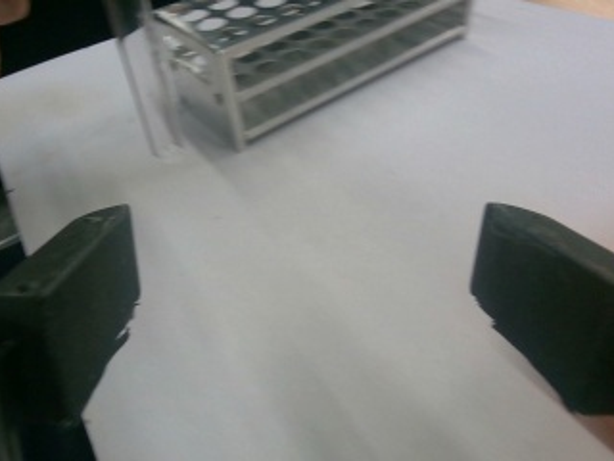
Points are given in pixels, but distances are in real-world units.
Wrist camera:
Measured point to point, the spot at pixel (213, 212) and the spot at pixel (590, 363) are 21.2 centimetres apart.
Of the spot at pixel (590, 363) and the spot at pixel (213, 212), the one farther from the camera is the spot at pixel (213, 212).
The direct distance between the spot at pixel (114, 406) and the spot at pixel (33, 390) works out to 12.7 centimetres.
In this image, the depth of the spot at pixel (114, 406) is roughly 17.4 centimetres.
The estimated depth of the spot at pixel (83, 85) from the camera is 38.1 centimetres.
